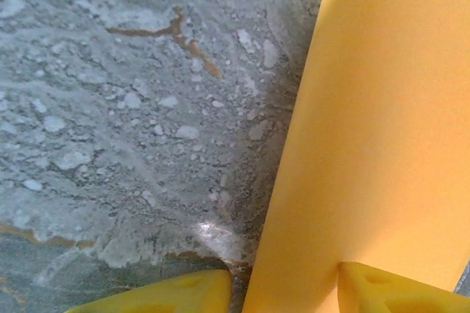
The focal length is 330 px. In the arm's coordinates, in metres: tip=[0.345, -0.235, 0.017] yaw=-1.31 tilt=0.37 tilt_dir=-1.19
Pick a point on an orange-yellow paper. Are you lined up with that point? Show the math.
Orange-yellow paper: pixel (414, 126)
Where the gripper would land: (278, 281)
Offset right in the picture ≈ 0.037 m
Offset up in the picture ≈ 0.042 m
Picture right, in the arm's axes = (cos(yaw), sin(yaw)) = (cos(-1.31), sin(-1.31)) = (0.258, -0.966)
Picture up, in the arm's axes = (-sin(yaw), cos(yaw)) = (0.966, 0.258)
Move = offset right × picture right + offset up × picture up = 0.037 × (0.258, -0.966) + 0.042 × (0.966, 0.258) = (0.050, -0.025) m
Target = tip + move = (0.345, -0.235) + (0.050, -0.025) = (0.395, -0.260) m
Length of the move = √(0.050² + (-0.025)²) = 0.056 m
Lined up (within 0.02 m)? 0.056 ≥ 0.02, so no
